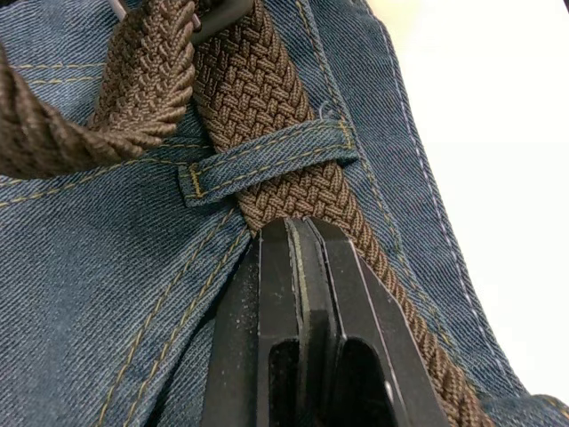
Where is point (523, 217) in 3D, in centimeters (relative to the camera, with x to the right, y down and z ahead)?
(8.2, 0.2, 11.9)

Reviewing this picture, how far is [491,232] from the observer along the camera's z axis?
115mm

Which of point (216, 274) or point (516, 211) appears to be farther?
point (516, 211)

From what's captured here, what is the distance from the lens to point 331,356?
60 millimetres

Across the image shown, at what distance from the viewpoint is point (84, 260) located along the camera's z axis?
0.087 m

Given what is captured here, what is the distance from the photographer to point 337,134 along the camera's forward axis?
10.2 cm

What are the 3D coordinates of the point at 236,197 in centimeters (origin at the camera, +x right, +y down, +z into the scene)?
(-1.3, -0.4, 9.8)

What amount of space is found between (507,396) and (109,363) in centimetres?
9.4

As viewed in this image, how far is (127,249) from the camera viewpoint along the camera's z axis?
0.089 meters

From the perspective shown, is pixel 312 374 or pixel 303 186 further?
pixel 303 186

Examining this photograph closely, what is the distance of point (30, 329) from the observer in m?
0.081

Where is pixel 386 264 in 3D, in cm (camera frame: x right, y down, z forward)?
(2.7, 1.4, 9.3)

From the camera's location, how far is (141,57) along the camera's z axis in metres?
0.078

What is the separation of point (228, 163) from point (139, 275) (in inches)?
1.47

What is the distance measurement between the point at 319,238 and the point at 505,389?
6.2cm

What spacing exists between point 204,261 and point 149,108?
3.9 cm

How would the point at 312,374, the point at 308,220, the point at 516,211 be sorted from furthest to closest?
the point at 516,211 → the point at 308,220 → the point at 312,374

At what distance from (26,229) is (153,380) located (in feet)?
0.170

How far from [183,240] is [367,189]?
5.6 centimetres

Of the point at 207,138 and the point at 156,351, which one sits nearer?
the point at 156,351

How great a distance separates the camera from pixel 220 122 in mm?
100

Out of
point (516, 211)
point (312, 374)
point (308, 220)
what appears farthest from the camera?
point (516, 211)

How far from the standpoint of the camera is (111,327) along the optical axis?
0.079 m
